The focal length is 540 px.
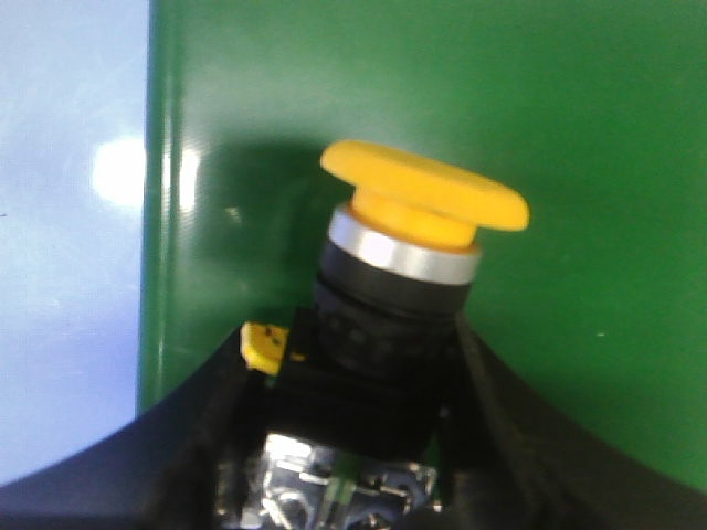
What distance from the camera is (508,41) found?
139mm

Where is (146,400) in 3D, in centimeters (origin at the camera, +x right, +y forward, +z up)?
(-5.3, 14.0, -4.1)

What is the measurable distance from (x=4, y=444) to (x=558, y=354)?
0.153 meters

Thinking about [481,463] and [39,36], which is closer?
[481,463]

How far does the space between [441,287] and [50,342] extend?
0.109m

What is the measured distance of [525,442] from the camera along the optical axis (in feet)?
0.251

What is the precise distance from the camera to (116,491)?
0.060 metres

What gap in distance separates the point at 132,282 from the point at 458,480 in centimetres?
9.6

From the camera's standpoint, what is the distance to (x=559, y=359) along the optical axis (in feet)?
0.491

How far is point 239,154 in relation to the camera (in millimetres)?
135

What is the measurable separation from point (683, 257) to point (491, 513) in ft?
0.349

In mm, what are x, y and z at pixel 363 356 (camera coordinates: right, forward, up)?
(2, 100, -21)

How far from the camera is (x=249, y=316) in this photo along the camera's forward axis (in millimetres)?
140

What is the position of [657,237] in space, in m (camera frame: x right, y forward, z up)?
(0.083, 0.149, 0.001)

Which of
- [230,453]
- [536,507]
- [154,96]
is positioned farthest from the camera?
[154,96]

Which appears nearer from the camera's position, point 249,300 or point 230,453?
point 230,453

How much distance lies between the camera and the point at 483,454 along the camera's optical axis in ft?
0.280

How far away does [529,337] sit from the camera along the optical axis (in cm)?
14.8

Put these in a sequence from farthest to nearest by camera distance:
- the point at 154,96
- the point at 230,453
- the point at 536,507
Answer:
the point at 154,96, the point at 230,453, the point at 536,507

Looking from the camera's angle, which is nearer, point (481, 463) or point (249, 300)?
point (481, 463)

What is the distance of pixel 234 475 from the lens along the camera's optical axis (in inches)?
3.78

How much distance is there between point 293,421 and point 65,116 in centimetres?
9.8

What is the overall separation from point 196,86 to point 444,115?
62 mm
